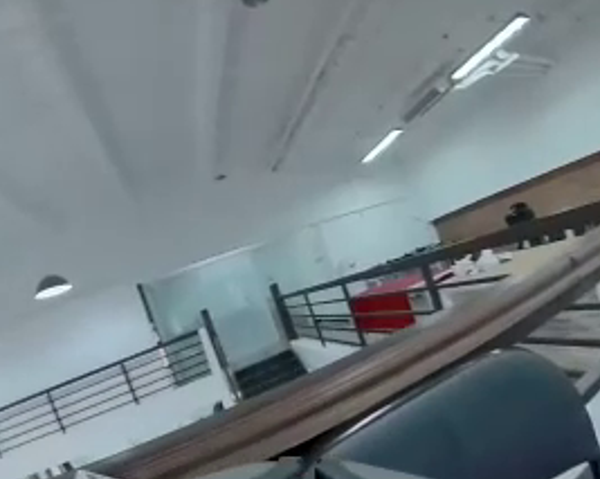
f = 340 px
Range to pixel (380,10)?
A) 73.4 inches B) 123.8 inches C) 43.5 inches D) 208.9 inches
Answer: B)
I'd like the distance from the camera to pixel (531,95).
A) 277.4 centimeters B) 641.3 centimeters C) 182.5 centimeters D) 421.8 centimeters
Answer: D)
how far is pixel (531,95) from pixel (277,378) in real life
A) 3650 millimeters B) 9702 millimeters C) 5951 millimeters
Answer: C)
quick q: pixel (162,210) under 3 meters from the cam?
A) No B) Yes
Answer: A)
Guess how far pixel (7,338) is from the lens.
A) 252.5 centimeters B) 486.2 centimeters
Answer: B)
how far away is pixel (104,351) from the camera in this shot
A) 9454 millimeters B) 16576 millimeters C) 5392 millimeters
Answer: C)
